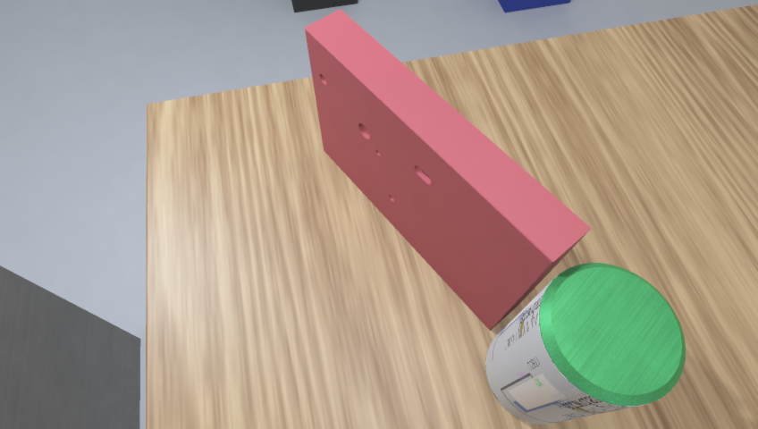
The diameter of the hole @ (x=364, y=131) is 0.5 inches.
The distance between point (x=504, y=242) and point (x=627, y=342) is 2.8 inches.
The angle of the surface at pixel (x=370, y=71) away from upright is 90 degrees.
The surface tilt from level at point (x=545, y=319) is 45 degrees.
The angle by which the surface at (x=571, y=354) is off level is 0 degrees.
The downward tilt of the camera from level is 62 degrees.
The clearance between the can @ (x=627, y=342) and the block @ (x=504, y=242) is 0.2 inches.
